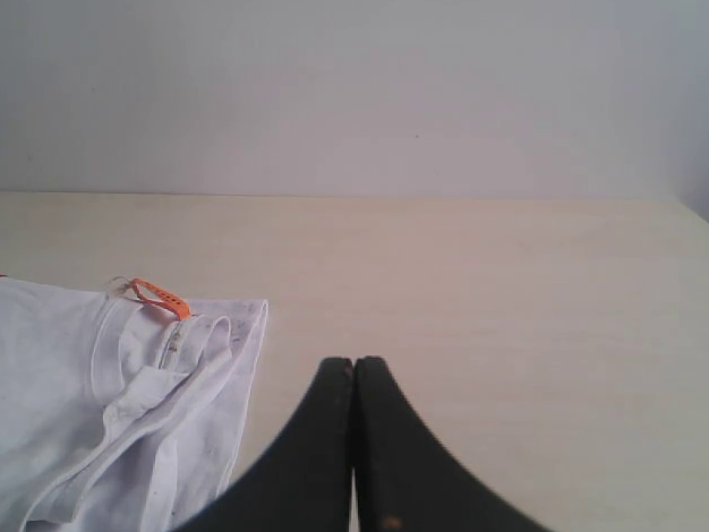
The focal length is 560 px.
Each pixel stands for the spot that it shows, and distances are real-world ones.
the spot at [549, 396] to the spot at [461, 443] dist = 8.1cm
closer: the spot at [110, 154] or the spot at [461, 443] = the spot at [461, 443]
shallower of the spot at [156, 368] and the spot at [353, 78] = the spot at [156, 368]
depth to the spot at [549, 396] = 39.6cm
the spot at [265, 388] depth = 39.2cm
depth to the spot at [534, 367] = 42.2cm
